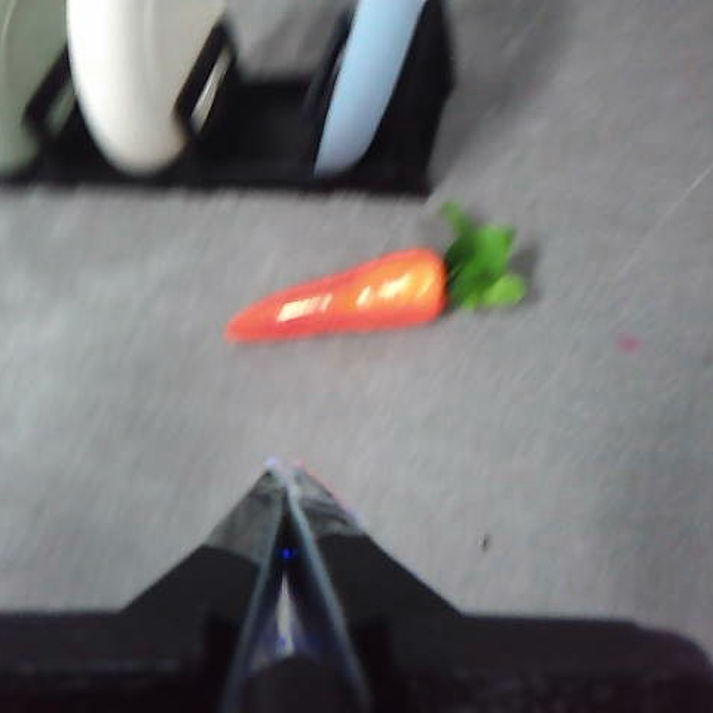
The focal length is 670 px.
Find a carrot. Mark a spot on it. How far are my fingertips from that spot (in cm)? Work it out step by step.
Where the fingertips would meet: pixel (286, 483), depth ~ 13.4 cm
Carrot: pixel (395, 290), depth ~ 37.7 cm
Ahead = object depth - fingertip depth = 37.7 - 13.4 = 24.3 cm
Right of the fingertips ~ 6.2 cm
Down from the fingertips ~ -6.2 cm
Total distance = sqrt(ahead**2 + right**2 + down**2) = sqrt(24.3**2 + 6.2**2 + (-6.2)**2) = 25.8 cm
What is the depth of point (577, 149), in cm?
43.1
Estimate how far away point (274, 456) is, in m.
0.383
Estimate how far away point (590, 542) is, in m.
0.314
